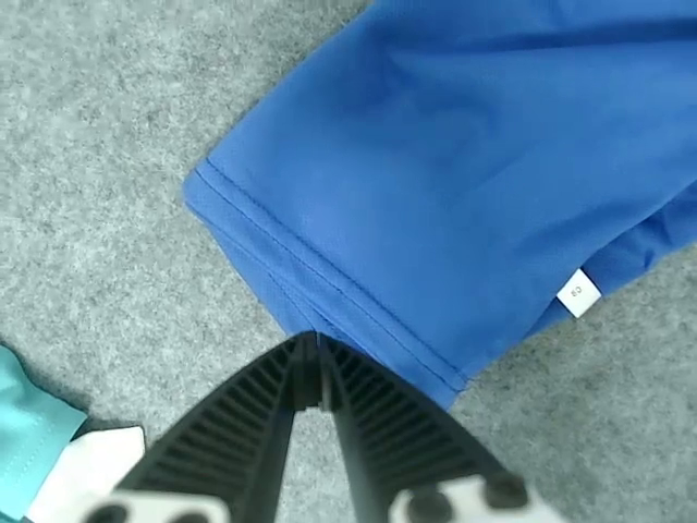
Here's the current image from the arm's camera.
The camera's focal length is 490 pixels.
(1) Guess how far pixel x=392, y=266 is from the lens. No need to be exact.
Solution: Relative to the camera, pixel x=392, y=266 sits at a depth of 21 cm.
(2) Camera distance of pixel x=343, y=234? No need to be exact.
Solution: Judging by eye, pixel x=343, y=234 is 21 cm from the camera.
(3) What's the camera's distance to pixel x=159, y=289? No need to be exact.
Solution: In this image, the depth of pixel x=159, y=289 is roughly 22 cm.
(4) Distance of pixel x=554, y=16 from the lens? No need to be exact.
Solution: Pixel x=554, y=16 lies at roughly 19 cm from the camera.
(5) Give me the depth of pixel x=473, y=268. No need to be exact.
Solution: The distance from the camera to pixel x=473, y=268 comes out to 21 cm.
(6) depth from camera for pixel x=594, y=388
No need to be exact.
Solution: The distance from the camera to pixel x=594, y=388 is 23 cm.
(7) What depth does the camera see pixel x=53, y=313 at? No need to be exact.
Solution: The picture puts pixel x=53, y=313 at a depth of 23 cm.
